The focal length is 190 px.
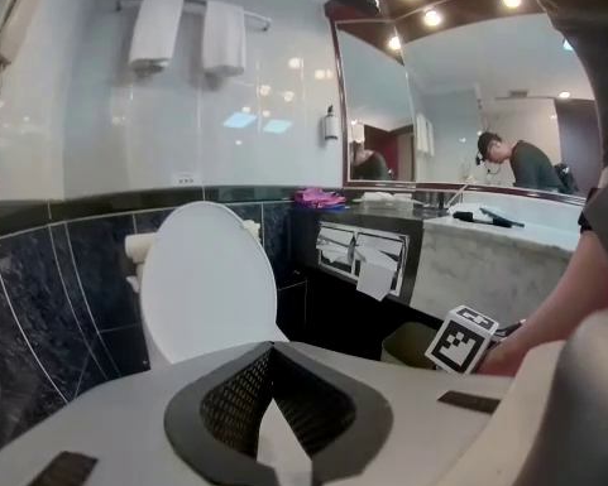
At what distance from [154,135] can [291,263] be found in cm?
73.9

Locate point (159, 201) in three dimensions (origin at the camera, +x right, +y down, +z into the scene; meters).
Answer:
(-0.453, -0.138, 0.496)

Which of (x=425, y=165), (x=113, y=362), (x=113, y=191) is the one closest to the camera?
(x=113, y=191)

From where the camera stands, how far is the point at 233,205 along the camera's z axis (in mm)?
658

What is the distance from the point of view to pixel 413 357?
2.502 feet

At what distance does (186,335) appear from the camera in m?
0.389

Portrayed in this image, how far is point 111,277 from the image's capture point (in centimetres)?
42.8

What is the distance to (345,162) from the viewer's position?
972mm

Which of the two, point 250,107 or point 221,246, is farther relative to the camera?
point 250,107

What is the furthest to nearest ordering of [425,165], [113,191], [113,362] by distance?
[425,165]
[113,362]
[113,191]

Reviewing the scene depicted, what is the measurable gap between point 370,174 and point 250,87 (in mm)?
716

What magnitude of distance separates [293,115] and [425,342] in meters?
1.133

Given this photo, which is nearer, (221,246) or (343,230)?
(221,246)

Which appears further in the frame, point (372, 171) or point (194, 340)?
point (372, 171)

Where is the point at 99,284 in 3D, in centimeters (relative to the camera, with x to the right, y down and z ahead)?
(-65.6, 13.8, 40.1)

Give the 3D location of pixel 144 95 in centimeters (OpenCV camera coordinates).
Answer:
(-48.2, -48.4, 38.7)

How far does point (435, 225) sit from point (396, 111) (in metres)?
0.925

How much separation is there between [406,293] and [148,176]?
0.825m

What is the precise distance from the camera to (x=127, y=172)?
0.413 meters

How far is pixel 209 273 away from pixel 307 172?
0.627 metres

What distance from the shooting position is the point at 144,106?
0.397 meters

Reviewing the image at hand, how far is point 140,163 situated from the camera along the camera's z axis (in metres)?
0.435

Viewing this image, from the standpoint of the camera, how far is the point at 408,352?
2.562 feet
